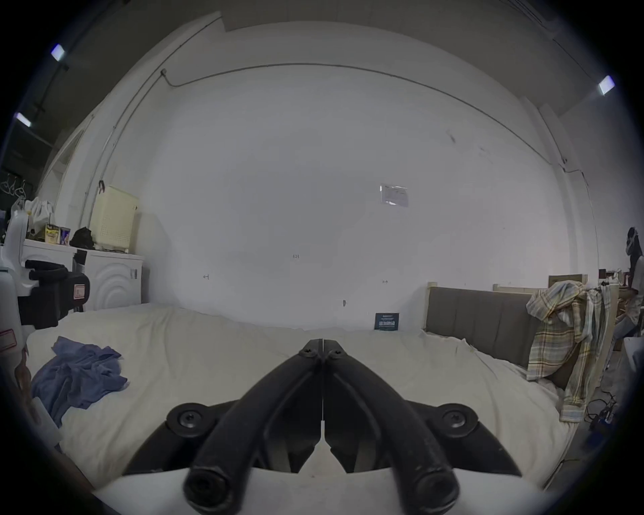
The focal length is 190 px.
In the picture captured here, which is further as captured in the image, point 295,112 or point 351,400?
point 295,112

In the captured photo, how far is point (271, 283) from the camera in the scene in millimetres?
1207

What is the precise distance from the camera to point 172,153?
4.163 feet

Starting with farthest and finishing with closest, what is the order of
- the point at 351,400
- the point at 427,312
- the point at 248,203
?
the point at 248,203 → the point at 427,312 → the point at 351,400

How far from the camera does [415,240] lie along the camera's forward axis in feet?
4.167

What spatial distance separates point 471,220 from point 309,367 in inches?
71.67

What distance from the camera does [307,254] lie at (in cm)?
123.5

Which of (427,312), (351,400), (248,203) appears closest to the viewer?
(351,400)

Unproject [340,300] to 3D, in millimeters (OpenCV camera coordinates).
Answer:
(122, 274, 1215)

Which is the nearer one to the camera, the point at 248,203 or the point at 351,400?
the point at 351,400

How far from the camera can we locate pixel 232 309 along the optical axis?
1177 millimetres

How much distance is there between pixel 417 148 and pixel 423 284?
3.754 ft

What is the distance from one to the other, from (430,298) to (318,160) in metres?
1.261

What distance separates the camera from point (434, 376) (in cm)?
50.0

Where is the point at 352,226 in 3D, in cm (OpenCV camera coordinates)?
(20.8, -21.1, 126.4)

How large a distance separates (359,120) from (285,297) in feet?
5.062

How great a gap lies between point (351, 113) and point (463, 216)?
1.313 metres

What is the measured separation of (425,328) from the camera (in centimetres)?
109.9

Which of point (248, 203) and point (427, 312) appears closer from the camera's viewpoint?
point (427, 312)

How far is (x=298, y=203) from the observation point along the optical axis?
1264 millimetres

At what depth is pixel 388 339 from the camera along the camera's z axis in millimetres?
927

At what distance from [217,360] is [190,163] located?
1.592m

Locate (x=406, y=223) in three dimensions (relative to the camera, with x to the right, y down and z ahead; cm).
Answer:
(60.8, -25.0, 128.0)
